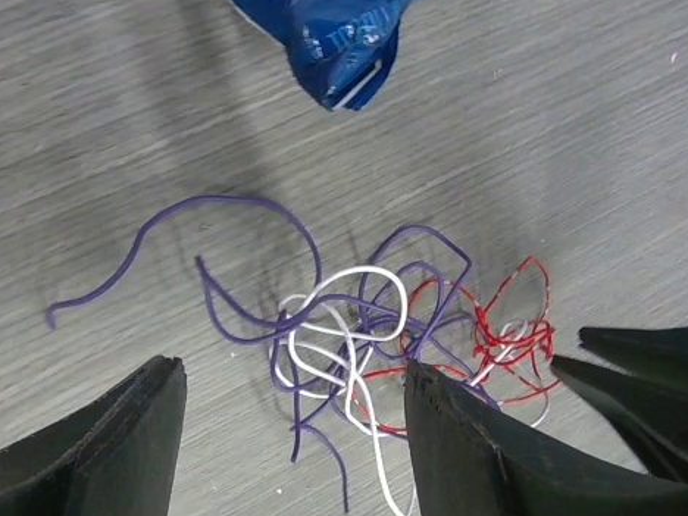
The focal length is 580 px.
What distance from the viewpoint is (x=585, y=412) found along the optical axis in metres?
0.338

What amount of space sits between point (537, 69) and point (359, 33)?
11.4cm

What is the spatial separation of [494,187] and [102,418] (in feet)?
0.599

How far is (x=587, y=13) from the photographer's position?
0.737 feet

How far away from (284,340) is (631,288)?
19.6cm

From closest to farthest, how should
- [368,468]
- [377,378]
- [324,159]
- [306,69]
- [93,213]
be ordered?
[306,69], [93,213], [324,159], [377,378], [368,468]

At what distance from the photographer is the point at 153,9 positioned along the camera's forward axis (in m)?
0.154

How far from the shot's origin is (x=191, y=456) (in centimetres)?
21.6

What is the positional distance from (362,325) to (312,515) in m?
0.100

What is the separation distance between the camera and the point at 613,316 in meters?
0.311

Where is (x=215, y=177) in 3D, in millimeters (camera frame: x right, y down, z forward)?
(-40, -25, 180)

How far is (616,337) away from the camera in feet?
0.735

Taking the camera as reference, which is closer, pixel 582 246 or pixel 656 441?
pixel 656 441

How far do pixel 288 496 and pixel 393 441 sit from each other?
55mm

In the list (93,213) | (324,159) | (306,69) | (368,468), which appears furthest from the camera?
(368,468)

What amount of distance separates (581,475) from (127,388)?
0.084 m

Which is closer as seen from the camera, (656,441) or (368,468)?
(656,441)

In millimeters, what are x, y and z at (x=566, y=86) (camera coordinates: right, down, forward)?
(86, -66, 233)

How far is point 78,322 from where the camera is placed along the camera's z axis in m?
0.176

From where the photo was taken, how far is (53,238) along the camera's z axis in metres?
0.163

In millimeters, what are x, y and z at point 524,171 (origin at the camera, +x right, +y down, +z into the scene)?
(72, -35, 240)

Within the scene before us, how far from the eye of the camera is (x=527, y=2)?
21.0cm

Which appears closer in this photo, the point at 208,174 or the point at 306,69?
the point at 306,69
